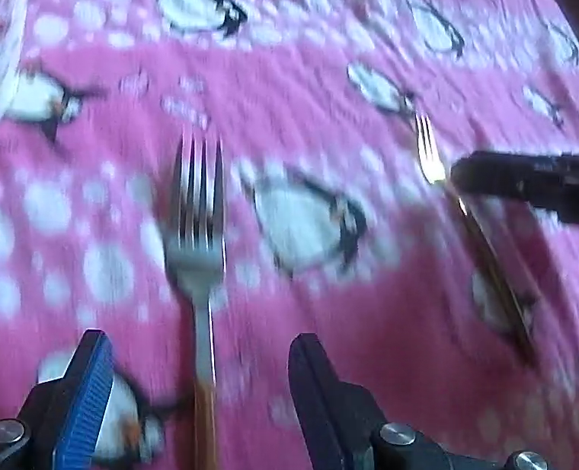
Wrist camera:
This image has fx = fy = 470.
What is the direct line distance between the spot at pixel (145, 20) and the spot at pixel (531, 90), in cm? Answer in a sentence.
Measured in 3D, the distance from the spot at pixel (145, 20) to the spot at pixel (531, 90) is 32.5 cm.

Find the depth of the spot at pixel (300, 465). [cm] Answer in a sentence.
The spot at pixel (300, 465) has a depth from the camera of 15.1 cm.

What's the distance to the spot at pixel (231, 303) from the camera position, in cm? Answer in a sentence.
The spot at pixel (231, 303) is at a depth of 17.2 cm.

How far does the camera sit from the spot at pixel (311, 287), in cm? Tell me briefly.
The spot at pixel (311, 287) sits 18.9 cm from the camera.

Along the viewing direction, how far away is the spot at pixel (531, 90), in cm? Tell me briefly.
The depth of the spot at pixel (531, 90) is 36.5 cm.

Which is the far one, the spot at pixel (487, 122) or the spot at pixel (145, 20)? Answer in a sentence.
Given the spot at pixel (487, 122) and the spot at pixel (145, 20), the farther one from the lens is the spot at pixel (487, 122).

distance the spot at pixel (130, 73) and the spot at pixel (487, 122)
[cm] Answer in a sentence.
In the real scene, the spot at pixel (130, 73) and the spot at pixel (487, 122) are separated by 23.7 cm, point to point.

